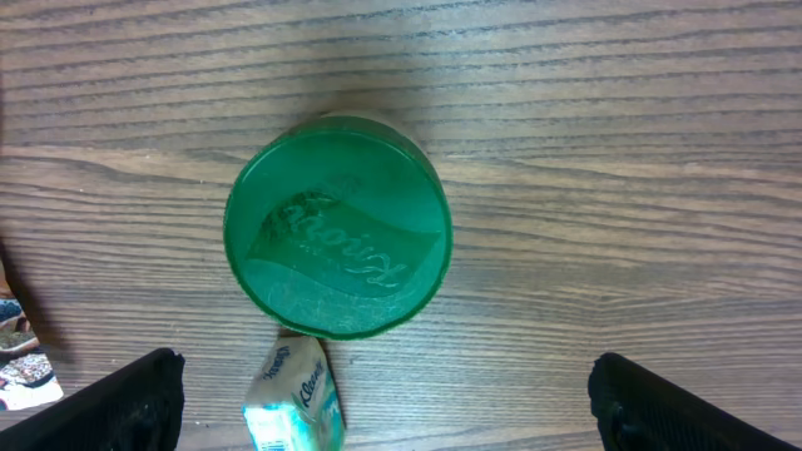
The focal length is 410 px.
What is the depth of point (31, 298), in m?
0.21
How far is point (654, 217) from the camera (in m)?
0.20
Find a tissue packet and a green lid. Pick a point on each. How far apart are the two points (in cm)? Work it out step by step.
Tissue packet: pixel (291, 409), depth ~ 17.4 cm
Green lid: pixel (338, 226), depth ~ 11.3 cm
Gap across the image ~ 8.5 cm
Depth gap = 17.4 - 11.3 = 6.1 cm
Distance = sqrt(gap across the image**2 + depth gap**2) = sqrt(8.5**2 + 6.1**2) = 10.5 cm
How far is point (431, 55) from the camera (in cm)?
17.8
